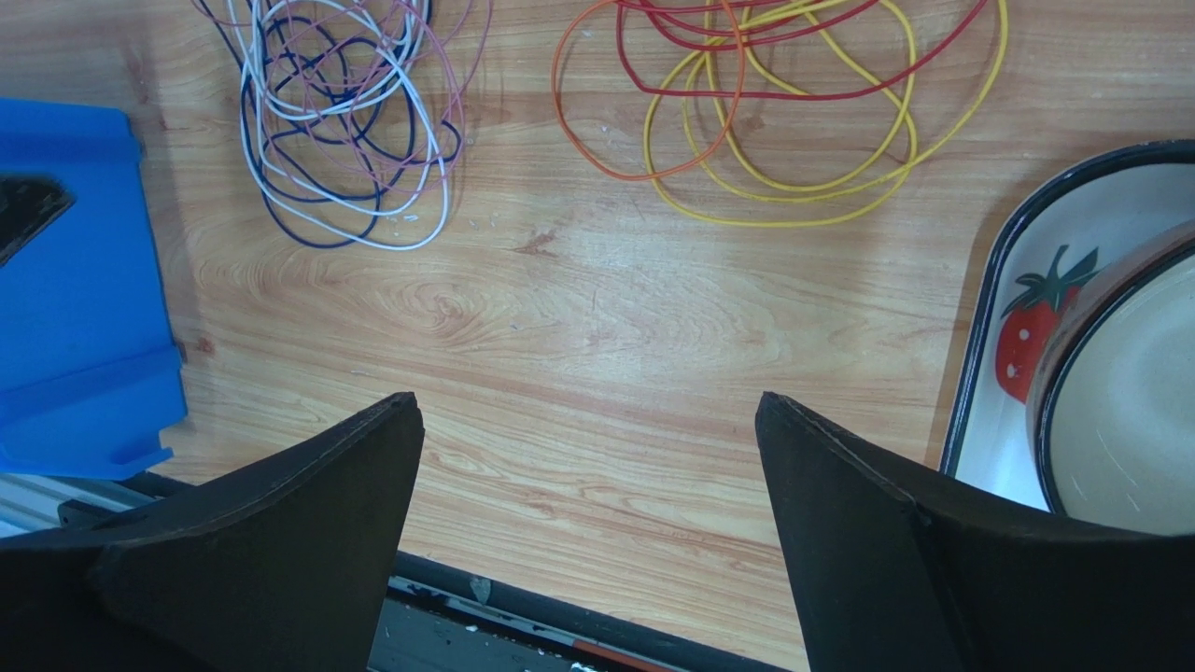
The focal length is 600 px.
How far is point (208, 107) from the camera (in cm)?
34.7
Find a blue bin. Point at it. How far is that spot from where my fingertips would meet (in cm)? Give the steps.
Where the fingertips would meet: pixel (587, 403), depth ≈ 14.9 cm
Blue bin: pixel (89, 353), depth ≈ 36.0 cm
Ahead = object depth − fingertip depth = 36.0 − 14.9 = 21.1 cm
Right of the fingertips ≈ -30.2 cm
Down from the fingertips ≈ -0.5 cm
Straight-line distance = √(ahead² + right² + down²) = √(21.1² + (-30.2)² + (-0.5)²) = 36.8 cm
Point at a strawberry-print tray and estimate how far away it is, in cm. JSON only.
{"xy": [1117, 199], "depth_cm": 19.7}
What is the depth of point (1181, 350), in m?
0.20
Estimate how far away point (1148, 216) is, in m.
0.20
